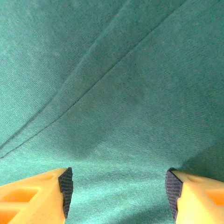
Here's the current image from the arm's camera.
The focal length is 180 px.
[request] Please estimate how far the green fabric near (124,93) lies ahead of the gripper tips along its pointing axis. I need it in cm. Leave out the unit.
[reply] 0.9
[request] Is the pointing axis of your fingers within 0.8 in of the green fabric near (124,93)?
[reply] no
